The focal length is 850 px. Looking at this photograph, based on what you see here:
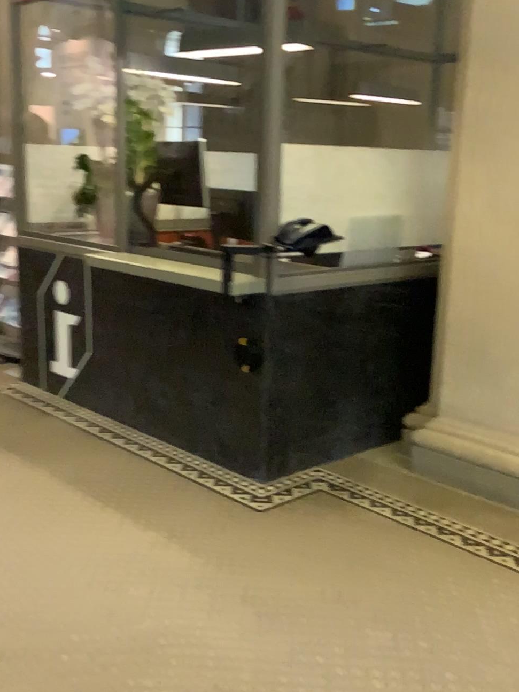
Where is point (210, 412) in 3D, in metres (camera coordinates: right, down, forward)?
(-0.25, 0.33, 4.26)

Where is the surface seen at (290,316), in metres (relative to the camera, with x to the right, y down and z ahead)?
(0.15, -0.14, 4.01)

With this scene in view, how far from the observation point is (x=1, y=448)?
173 inches

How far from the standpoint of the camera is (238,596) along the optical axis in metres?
2.99

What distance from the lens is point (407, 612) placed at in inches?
114

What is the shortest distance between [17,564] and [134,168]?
2.53m

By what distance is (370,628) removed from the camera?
2.80 metres

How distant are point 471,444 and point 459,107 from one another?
5.11 feet

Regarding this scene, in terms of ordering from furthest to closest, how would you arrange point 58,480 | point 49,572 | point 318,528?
point 58,480
point 318,528
point 49,572

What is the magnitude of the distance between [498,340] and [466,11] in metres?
1.48

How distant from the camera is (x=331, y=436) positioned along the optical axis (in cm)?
435

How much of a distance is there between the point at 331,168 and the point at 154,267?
98 cm

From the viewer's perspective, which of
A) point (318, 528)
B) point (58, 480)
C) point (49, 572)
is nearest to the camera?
point (49, 572)

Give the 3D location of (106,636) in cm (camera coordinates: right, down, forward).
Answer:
(-49, 93, 271)

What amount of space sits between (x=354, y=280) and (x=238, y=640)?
6.76ft

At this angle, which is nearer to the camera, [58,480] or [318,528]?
[318,528]

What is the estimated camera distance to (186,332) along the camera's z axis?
4319 millimetres

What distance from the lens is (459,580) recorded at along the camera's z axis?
3135 mm

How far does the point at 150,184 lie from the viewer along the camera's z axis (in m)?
4.89

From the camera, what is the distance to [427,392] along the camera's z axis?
15.5 ft

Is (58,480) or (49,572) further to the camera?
(58,480)

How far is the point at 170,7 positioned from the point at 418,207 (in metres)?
1.71
